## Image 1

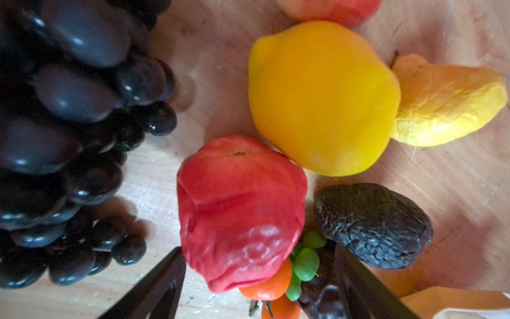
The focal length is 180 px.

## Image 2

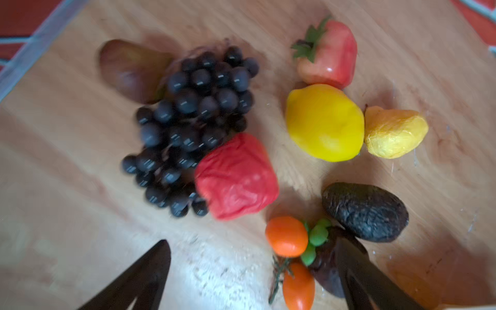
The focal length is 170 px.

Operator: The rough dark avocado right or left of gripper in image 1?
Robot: right
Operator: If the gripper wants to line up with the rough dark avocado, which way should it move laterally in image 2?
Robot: right
